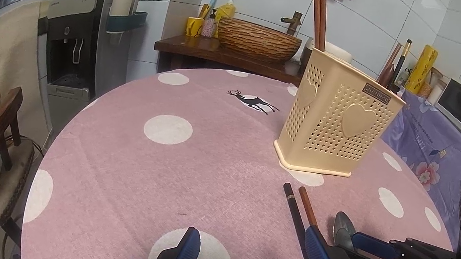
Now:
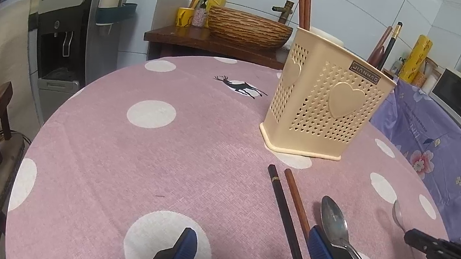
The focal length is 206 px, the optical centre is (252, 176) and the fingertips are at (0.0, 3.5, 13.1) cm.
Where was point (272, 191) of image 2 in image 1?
[288, 209]
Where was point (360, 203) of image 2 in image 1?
[369, 218]
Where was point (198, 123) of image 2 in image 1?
[215, 141]
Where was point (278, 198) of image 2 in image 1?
[294, 215]
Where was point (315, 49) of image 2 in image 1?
[330, 71]
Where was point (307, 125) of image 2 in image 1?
[320, 144]
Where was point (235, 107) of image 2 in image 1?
[249, 123]
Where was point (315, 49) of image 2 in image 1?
[330, 72]
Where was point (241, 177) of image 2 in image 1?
[258, 196]
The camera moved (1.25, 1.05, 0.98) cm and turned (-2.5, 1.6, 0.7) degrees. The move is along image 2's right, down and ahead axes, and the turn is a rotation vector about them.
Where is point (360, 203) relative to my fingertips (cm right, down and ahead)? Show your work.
In image 1: (369, 218)
Lens distortion: too large to triangulate
Estimated depth: about 25.4 cm
Right of the camera: about 14.9 cm
Down from the camera: about 3.8 cm
Offset = (right, down, depth) - fingertips = (14.9, 3.8, 25.4) - (0.0, 3.5, 13.1) = (14.9, 0.3, 12.3) cm
Is that point where the fingertips would close? no
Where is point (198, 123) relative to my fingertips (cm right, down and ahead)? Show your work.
In image 1: (215, 141)
Lens distortion: too large to triangulate
Estimated depth: about 25.5 cm
Right of the camera: about -7.0 cm
Down from the camera: about -6.8 cm
Offset = (right, down, depth) - fingertips = (-7.0, -6.8, 25.5) - (0.0, 3.5, 13.1) = (-7.0, -10.3, 12.4) cm
Is that point where the fingertips would close? no
